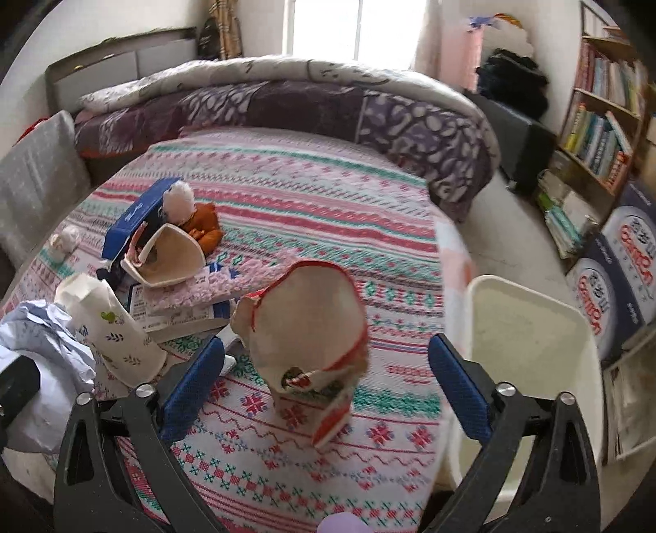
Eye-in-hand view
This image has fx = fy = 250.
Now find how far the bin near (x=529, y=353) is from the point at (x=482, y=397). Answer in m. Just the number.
0.265
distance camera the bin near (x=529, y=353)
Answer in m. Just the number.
0.227
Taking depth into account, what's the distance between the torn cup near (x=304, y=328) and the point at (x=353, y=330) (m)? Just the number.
0.023
